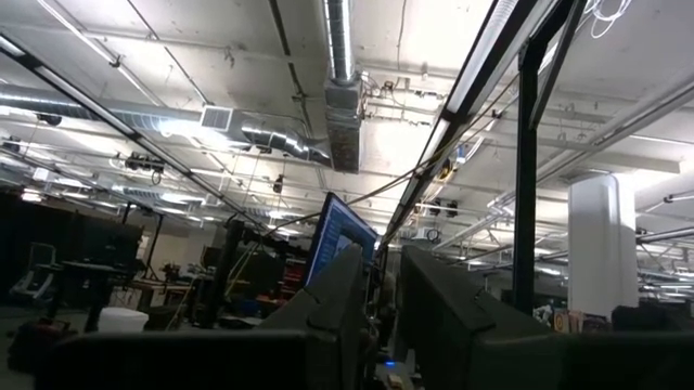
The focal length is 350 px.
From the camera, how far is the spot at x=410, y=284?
0.09 m.
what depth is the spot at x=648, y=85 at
2.62 m.
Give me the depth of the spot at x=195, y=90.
3.72 m.
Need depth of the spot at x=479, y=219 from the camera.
5.57 m.
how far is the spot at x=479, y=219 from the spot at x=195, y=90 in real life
4.40 m.
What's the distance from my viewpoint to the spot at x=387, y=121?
3.63 m.
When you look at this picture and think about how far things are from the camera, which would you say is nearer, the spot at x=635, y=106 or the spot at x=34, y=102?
The spot at x=635, y=106.
